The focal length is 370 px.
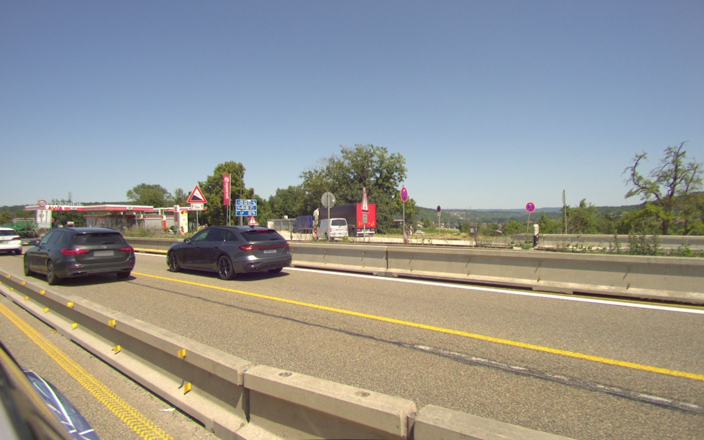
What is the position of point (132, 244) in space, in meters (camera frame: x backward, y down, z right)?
(-9.40, 0.65, -5.50)

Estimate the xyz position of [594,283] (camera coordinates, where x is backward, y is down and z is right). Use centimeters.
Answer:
(-709, 122, 480)

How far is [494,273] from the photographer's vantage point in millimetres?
8227

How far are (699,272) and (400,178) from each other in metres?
58.8

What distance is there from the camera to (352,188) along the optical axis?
5563 centimetres

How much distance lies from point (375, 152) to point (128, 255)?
56173 millimetres

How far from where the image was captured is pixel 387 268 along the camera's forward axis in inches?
392

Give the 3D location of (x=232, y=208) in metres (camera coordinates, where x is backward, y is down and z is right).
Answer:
(-54.73, -1.48, -17.03)

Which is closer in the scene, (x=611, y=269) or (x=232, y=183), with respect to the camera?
(x=611, y=269)

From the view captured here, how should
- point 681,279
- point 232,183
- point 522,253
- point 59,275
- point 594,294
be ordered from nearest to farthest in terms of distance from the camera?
point 681,279 → point 594,294 → point 522,253 → point 59,275 → point 232,183

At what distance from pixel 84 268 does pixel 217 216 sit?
47077 mm

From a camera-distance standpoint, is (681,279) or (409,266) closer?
(681,279)

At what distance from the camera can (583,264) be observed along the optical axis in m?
7.20

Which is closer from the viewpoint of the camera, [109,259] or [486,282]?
[486,282]

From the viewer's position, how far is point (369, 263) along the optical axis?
34.0ft

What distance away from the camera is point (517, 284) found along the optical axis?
25.8ft

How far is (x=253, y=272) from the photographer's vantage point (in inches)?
361

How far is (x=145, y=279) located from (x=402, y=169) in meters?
53.4

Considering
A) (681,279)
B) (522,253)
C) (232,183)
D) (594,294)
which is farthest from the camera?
(232,183)

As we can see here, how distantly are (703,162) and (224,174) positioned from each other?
184 ft

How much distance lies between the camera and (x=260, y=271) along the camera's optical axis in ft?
29.7

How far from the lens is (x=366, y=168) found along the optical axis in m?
61.2

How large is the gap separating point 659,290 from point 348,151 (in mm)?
57163
